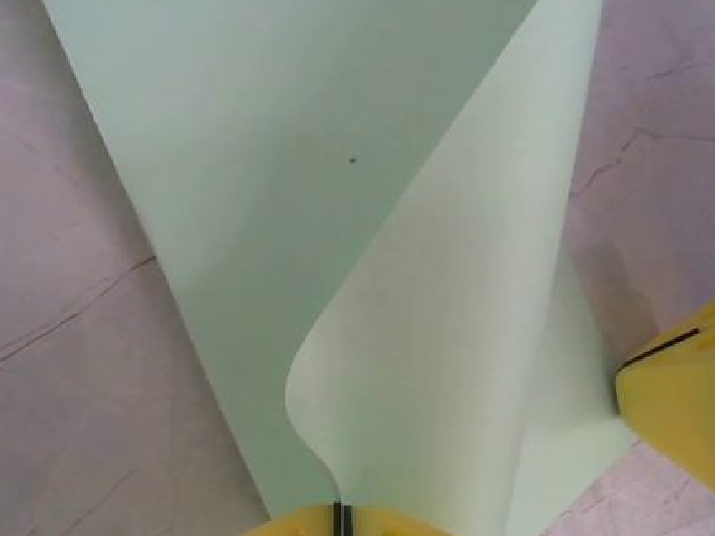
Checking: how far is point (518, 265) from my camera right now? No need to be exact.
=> 116 millimetres
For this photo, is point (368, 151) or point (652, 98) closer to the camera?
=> point (368, 151)
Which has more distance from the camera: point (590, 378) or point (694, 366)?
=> point (590, 378)
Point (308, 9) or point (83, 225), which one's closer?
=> point (83, 225)
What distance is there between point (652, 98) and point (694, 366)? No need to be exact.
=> 87 millimetres
